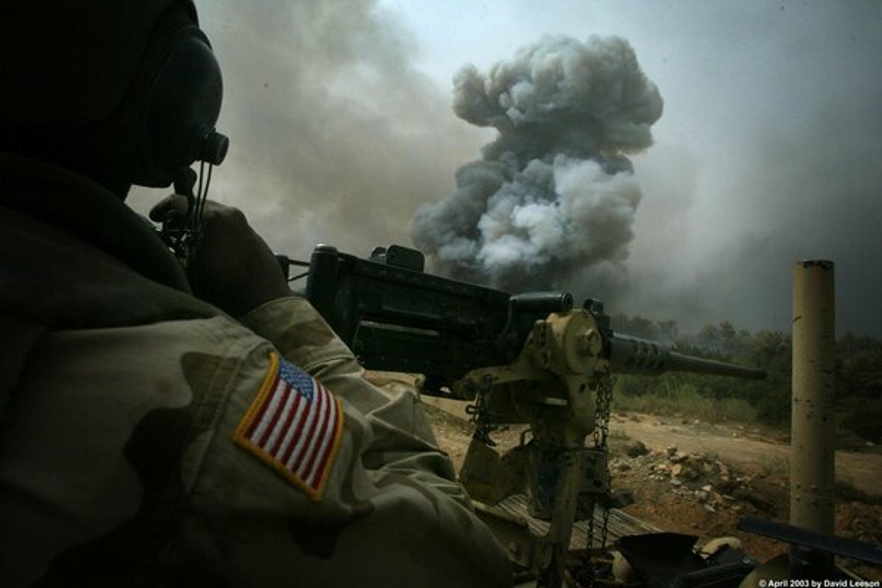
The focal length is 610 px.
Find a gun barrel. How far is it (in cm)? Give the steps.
Location: (668, 360)
Opposite edges: (609, 352), (765, 375)
Apparent size = √((765 − 609)² + (375 − 352)²) = 158 px
Real size ≈ 40.1 cm
Distance = focal length × real size ÷ apparent size = 610 × 40.1 ÷ 158 = 154.8 cm
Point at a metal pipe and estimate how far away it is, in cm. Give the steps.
Location: (812, 399)
Opposite edges: (815, 260), (815, 531)
Apparent size = 531 − 260 = 271 px
Real size ≈ 53.6 cm
Distance = focal length × real size ÷ apparent size = 610 × 53.6 ÷ 271 = 120.6 cm
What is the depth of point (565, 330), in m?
1.22
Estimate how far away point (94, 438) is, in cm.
37.0
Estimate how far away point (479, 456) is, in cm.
127.6
